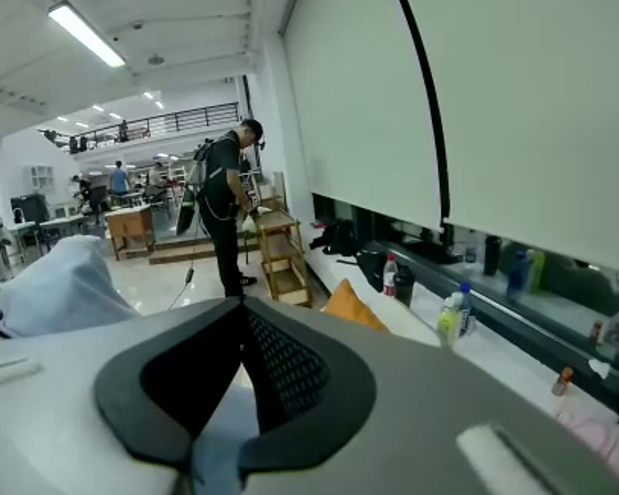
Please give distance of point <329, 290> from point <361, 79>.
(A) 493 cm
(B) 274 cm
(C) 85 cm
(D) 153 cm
(D) 153 cm
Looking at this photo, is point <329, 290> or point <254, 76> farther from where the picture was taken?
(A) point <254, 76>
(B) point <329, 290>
(A) point <254, 76>
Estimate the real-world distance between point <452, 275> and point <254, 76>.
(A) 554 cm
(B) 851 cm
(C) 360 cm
(C) 360 cm
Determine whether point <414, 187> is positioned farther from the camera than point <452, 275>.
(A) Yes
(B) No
(B) No
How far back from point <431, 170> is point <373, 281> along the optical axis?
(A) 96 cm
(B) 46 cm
(B) 46 cm
